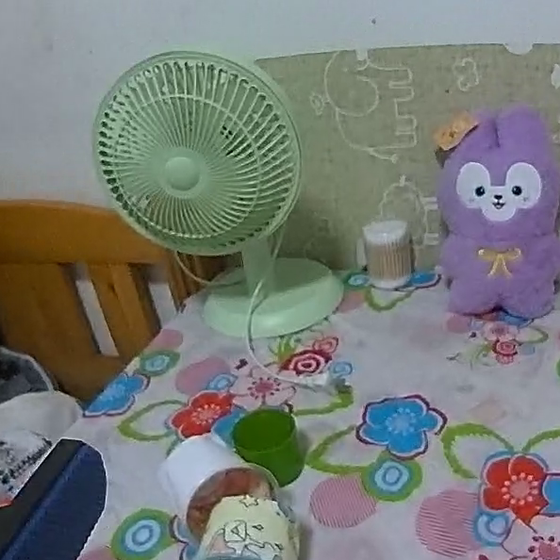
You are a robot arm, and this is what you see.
If the gripper drifted off the purple plush toy and ended up over the pale green desk fan, which way did it drift, left or right?
left
Which way should the wrist camera pan, left or right, to push the purple plush toy out of the image soonest?
left
